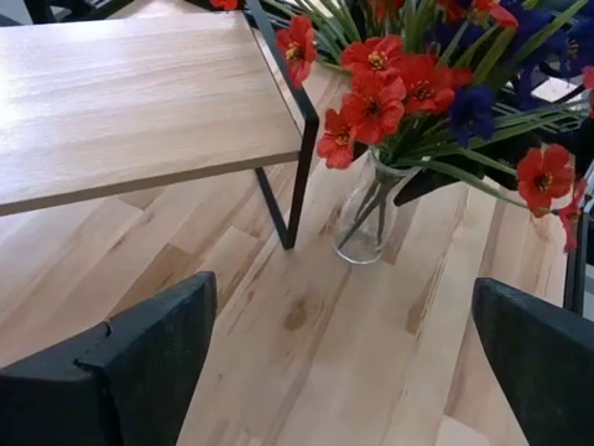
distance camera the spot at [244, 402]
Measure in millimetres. approximately 339 millimetres
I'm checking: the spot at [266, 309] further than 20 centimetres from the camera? yep
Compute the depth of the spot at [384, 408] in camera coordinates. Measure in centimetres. approximately 34.6 centimetres
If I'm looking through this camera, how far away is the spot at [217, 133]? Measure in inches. approximately 12.1 inches
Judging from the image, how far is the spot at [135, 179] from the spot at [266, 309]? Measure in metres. approximately 0.178 metres
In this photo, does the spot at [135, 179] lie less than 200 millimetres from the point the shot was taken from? nope
